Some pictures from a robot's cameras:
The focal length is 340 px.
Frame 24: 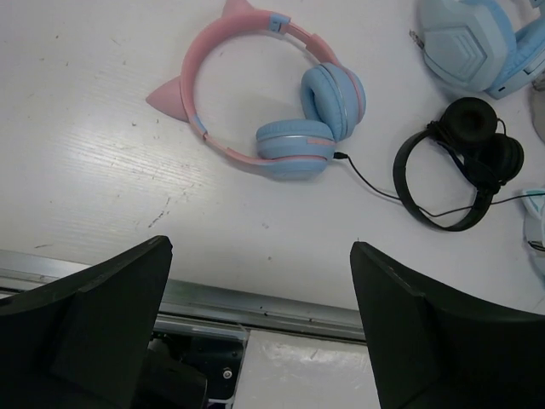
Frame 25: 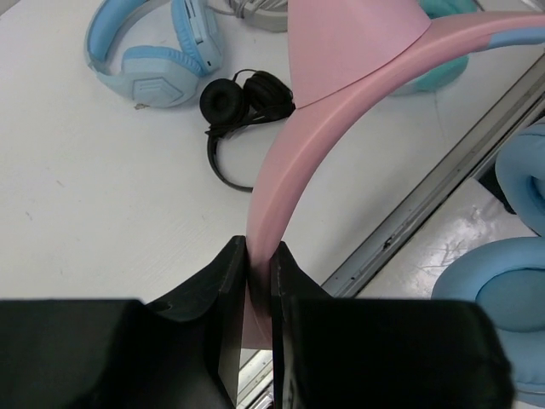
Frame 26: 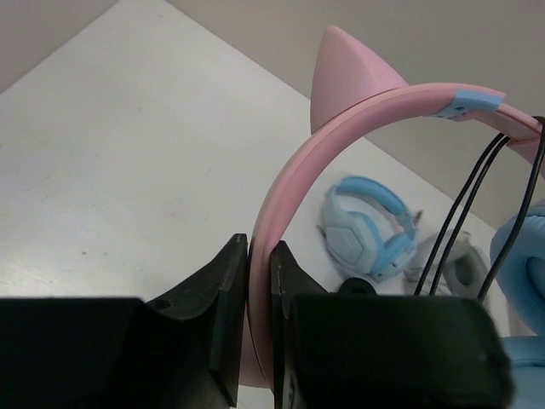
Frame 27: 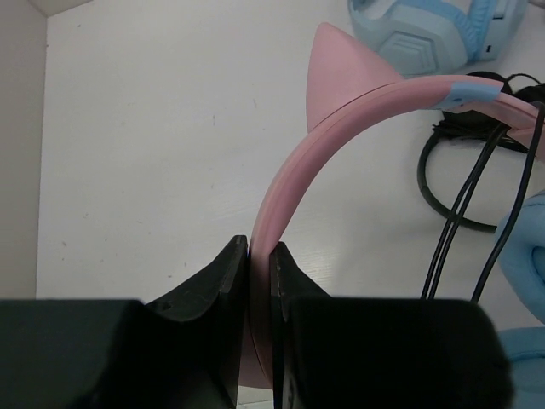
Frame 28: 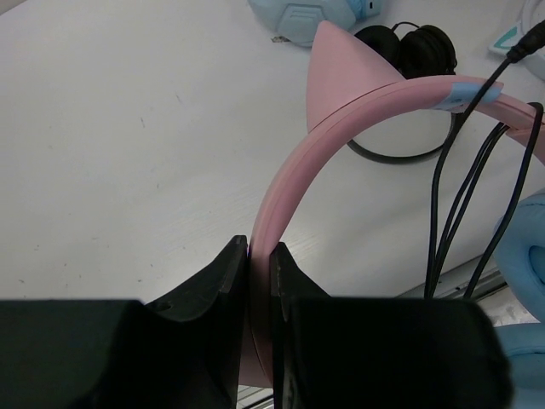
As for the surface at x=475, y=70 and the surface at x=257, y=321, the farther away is the surface at x=475, y=70.
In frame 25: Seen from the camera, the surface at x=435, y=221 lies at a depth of 46.8 centimetres.
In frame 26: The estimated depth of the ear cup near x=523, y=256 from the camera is 17.5 centimetres.
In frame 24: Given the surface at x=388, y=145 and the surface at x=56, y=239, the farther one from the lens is the surface at x=388, y=145.
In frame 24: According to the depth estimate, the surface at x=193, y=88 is 38.6 centimetres from the camera.
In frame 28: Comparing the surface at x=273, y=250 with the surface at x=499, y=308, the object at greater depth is the surface at x=499, y=308.
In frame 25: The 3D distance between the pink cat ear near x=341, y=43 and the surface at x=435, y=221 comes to 42.7 centimetres.
